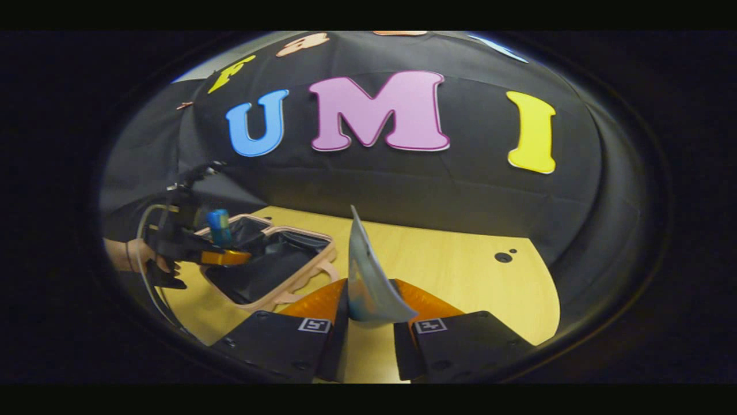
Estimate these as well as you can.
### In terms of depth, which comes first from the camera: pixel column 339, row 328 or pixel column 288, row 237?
pixel column 339, row 328

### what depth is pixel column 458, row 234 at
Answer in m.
0.509

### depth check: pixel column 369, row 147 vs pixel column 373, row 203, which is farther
pixel column 373, row 203

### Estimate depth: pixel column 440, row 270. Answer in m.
0.377

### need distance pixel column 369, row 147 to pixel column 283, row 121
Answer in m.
0.302

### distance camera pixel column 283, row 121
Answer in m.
0.400

